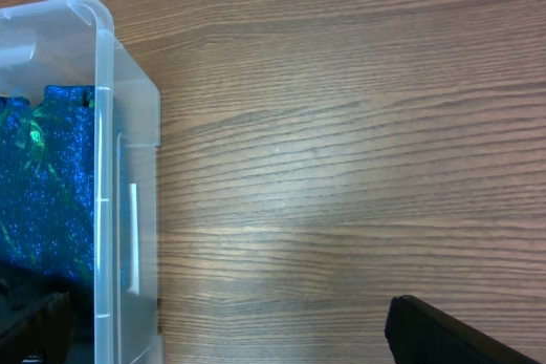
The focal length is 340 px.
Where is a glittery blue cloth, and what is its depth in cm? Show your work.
Position in the image: (28, 174)
Edges: (25, 100), (25, 268)
Apparent span = 268 - 100 = 168 px
Actual span ≈ 17.8 cm
Distance = focal length × actual span / apparent span = 340 × 17.8 / 168 = 36.0 cm
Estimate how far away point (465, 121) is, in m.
0.316
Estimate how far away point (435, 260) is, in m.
0.315
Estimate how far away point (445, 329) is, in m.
0.071
